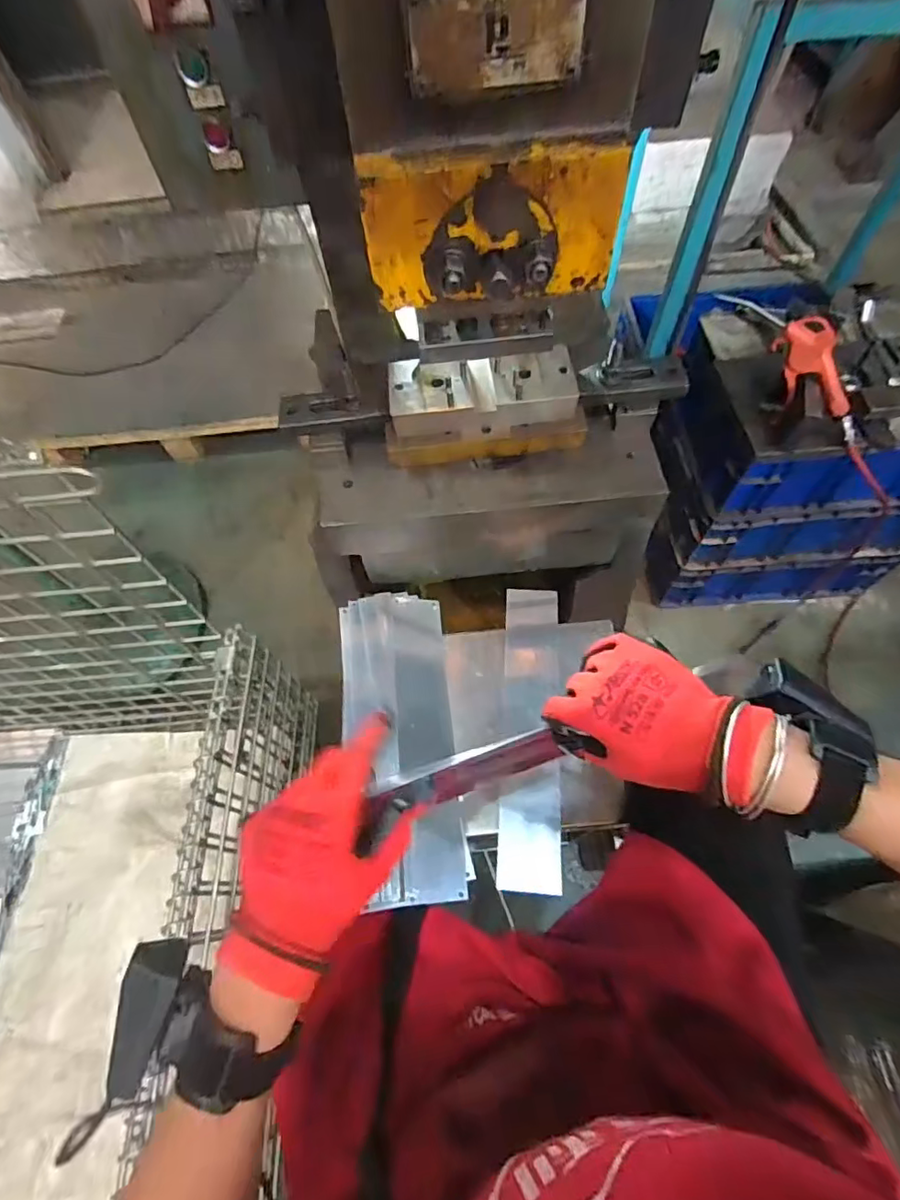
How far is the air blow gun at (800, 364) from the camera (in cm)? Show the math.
Endpoints: (716, 295), (852, 447)
Actual span ≈ 27.4 cm
Span in pixels = sqrt((852 - 716)^2 + (447 - 295)^2) = 204 px
Focal length ≈ 540 px
Depth = focal length * actual span / span in pixels = 540 * 27.4 / 204 = 72.5 cm
